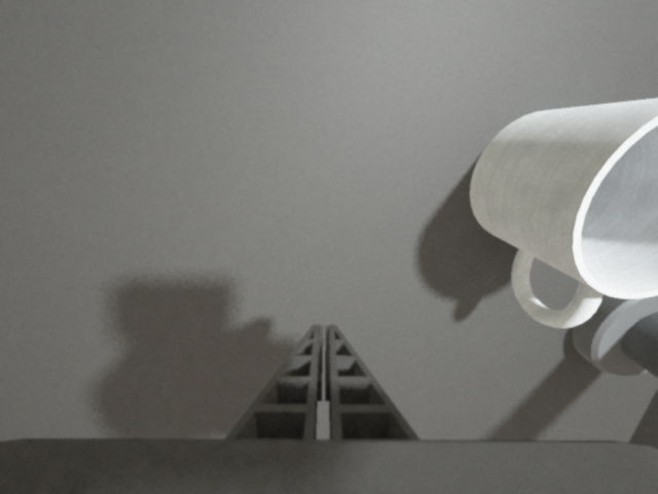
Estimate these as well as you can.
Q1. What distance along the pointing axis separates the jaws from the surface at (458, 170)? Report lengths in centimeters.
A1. 8.8 cm.

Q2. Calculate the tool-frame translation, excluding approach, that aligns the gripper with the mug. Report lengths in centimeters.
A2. 10.1 cm right, then 5.6 cm up.

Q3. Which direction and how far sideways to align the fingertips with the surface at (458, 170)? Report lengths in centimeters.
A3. 8.7 cm right.

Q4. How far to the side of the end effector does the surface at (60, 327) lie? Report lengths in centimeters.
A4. 19.6 cm left.

